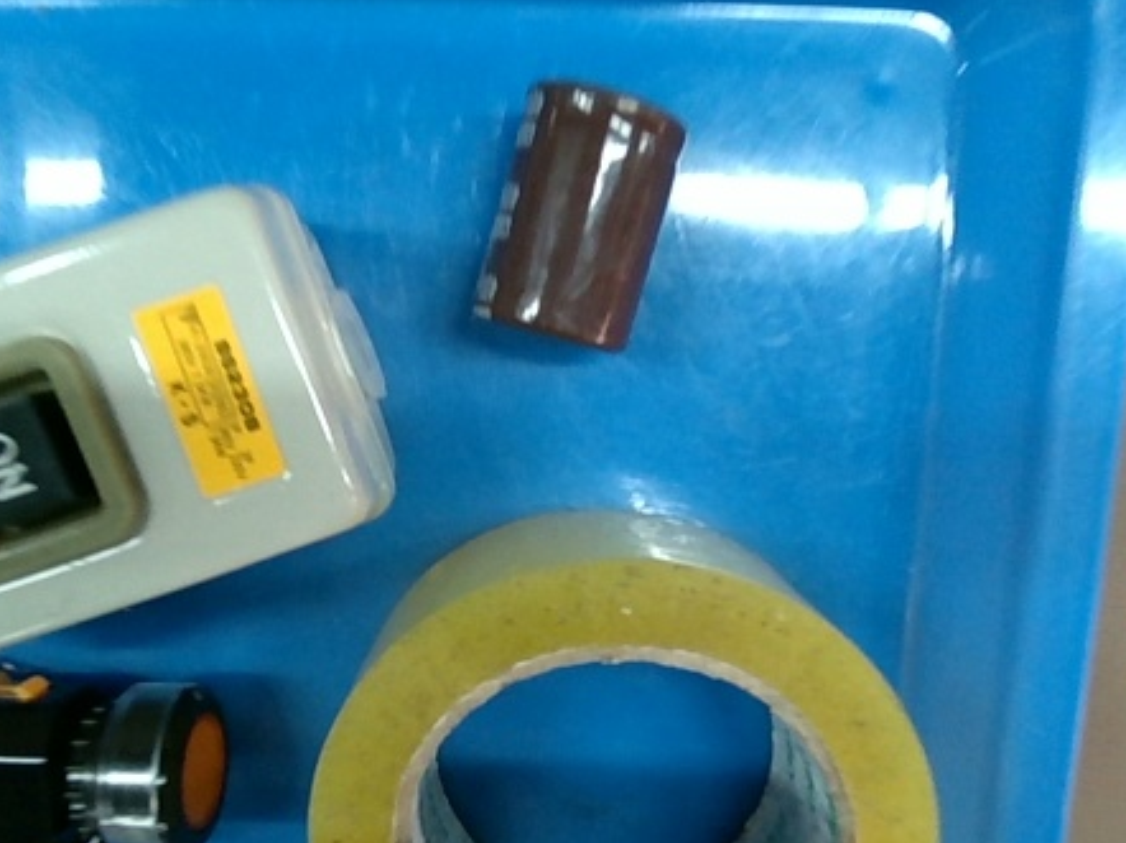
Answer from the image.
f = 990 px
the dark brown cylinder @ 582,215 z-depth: 7 in
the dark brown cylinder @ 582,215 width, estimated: 1 in
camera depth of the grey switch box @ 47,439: 6 in
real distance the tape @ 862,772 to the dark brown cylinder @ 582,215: 4 in
